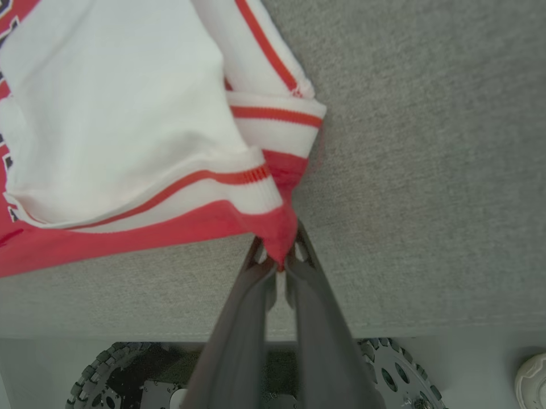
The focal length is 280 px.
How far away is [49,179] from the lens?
0.124 m

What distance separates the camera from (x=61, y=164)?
0.123 metres

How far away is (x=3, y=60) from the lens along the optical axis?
4.87 inches

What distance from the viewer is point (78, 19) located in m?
0.112

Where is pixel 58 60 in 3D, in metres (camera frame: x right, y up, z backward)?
(-0.092, 0.062, -0.116)

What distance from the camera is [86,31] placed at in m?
0.113

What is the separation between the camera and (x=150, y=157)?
0.352 ft

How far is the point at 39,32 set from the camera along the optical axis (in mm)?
116

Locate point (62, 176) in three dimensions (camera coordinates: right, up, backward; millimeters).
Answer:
(-94, 12, -122)

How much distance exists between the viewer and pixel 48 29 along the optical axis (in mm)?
115

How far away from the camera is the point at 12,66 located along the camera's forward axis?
0.403 feet
